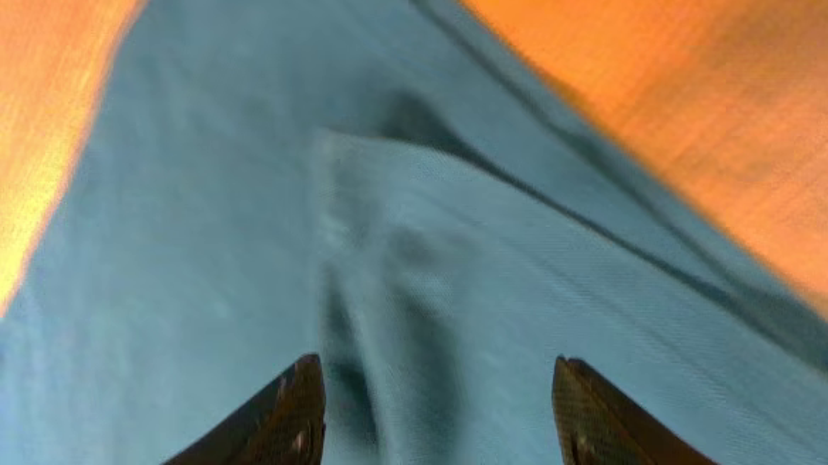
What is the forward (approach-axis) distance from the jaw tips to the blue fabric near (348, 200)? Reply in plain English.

Along where the gripper points, the separation between its tips and the blue fabric is 96 mm.

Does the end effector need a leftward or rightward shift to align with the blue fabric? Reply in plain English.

To line up with the blue fabric, the gripper must shift left.

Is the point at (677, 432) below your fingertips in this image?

Yes.

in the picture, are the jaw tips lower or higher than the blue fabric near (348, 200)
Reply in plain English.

The jaw tips are lower in the picture.

